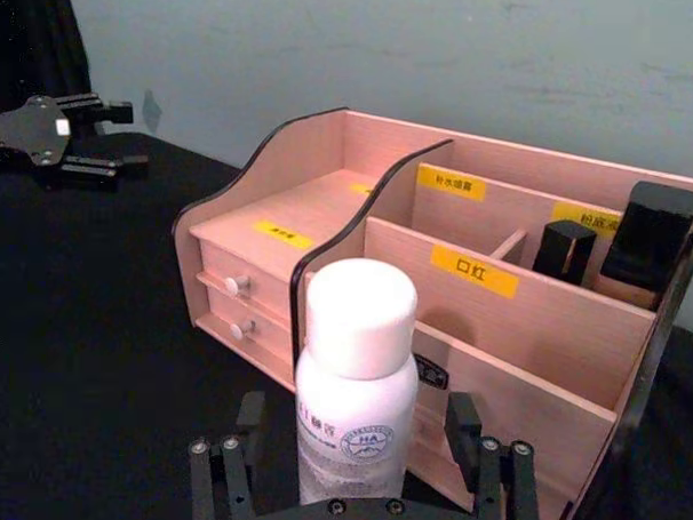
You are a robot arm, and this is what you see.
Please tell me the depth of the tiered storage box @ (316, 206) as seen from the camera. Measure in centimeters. The tiered storage box @ (316, 206) sits about 34.9 cm away.
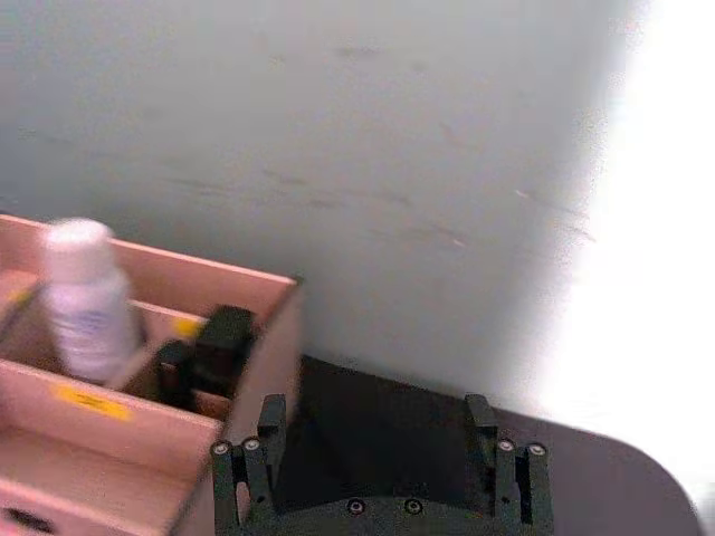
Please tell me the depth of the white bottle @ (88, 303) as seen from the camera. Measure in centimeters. The white bottle @ (88, 303) sits about 25.2 cm away.
